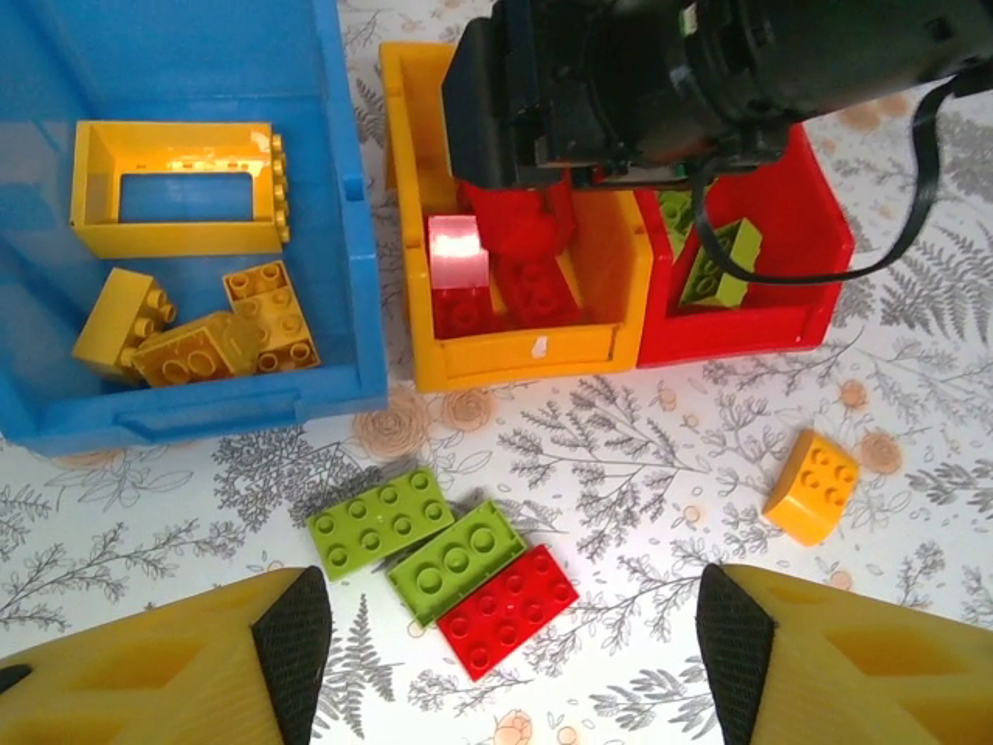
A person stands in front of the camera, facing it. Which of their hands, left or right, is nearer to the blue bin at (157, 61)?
right

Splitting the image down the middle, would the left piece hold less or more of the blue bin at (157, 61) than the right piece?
more

